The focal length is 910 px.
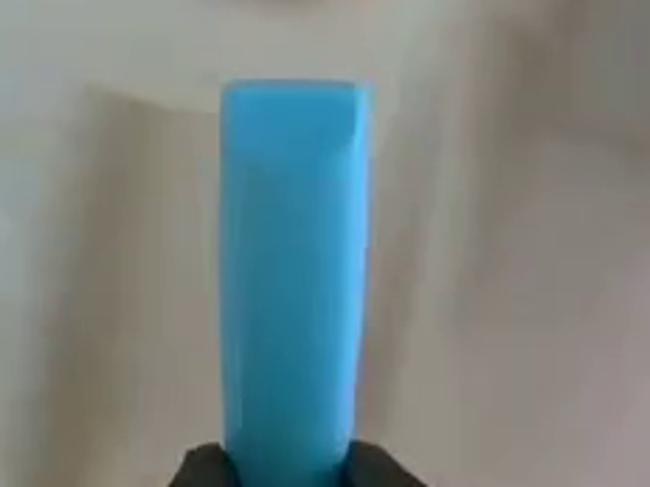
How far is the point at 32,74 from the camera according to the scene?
120 mm

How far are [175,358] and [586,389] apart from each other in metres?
0.06

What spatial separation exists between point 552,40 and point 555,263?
1.24 inches

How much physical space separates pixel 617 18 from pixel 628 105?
1.2cm

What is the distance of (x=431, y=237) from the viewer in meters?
0.14

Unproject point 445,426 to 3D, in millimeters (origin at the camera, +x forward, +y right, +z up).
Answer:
(137, 18, -27)

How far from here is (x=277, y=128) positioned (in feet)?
0.28

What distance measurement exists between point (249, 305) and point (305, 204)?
12mm

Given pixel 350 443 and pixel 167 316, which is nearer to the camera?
pixel 350 443

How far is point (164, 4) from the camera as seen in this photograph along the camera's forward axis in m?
0.12

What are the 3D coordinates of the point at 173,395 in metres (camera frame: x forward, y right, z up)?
(0.126, -0.021, -0.021)

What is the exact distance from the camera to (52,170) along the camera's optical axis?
4.76 inches

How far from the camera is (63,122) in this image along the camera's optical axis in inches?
4.77

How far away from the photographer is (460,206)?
136 millimetres

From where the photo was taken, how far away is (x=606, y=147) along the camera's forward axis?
141 millimetres

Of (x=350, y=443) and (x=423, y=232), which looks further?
(x=423, y=232)

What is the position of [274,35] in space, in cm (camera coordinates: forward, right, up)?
(12.8, -0.7, 2.8)

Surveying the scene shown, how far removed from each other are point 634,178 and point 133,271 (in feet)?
0.24

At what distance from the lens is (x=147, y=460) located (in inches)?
4.95
